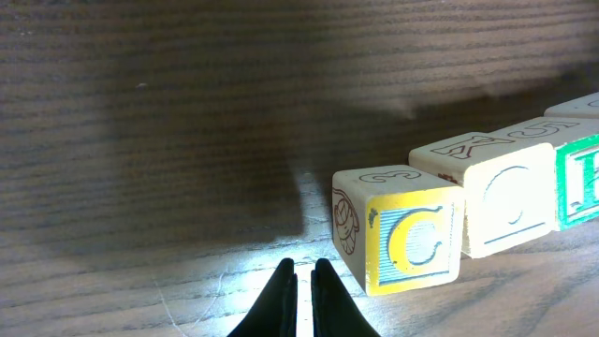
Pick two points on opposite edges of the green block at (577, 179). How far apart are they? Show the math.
Physical size ~ 2.7 cm
Edge pixels: (577, 141), (577, 224)
Size in pixels = 224 - 141 = 83 px
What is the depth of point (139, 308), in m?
0.104
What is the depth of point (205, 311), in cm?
10.9
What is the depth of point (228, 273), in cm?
10.8
